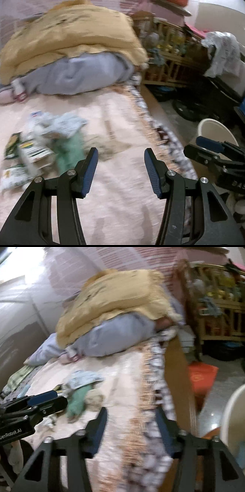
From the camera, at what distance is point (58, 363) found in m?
0.80

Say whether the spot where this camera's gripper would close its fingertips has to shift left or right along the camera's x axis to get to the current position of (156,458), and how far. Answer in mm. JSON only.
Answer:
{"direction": "right", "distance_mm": 40}

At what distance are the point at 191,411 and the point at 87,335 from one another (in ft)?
1.64

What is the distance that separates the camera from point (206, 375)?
0.61 metres

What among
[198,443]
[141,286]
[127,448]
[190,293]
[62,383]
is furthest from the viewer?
[190,293]

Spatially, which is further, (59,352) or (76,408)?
(59,352)

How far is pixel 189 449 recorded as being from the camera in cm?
5.0

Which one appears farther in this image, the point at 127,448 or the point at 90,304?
the point at 90,304

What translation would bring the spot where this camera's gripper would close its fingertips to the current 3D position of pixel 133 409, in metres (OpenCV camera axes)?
(0.013, 0.034, 0.103)

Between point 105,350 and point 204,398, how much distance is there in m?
0.57

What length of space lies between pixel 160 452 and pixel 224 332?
1005mm

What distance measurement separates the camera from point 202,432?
469mm

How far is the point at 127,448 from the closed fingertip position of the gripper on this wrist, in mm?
87

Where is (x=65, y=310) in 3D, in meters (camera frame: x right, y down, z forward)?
(-0.378, -0.403, 0.639)

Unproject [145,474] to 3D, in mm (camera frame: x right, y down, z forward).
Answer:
(31, 152, 115)

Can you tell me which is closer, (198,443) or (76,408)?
(198,443)

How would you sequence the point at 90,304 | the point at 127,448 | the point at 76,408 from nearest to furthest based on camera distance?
the point at 127,448 → the point at 76,408 → the point at 90,304

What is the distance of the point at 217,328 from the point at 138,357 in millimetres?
818

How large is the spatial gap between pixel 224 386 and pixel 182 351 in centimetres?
62.7

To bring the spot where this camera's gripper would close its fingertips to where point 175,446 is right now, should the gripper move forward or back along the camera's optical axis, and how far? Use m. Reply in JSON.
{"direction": "back", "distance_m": 0.065}

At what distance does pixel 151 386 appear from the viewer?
258 mm

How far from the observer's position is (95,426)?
0.279 feet

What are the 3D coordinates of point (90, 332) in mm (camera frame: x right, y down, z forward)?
(-145, -169, 496)

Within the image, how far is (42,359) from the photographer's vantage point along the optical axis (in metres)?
1.01

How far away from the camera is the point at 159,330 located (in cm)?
41.5

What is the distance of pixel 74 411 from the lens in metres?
0.28

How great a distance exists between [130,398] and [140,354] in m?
0.16
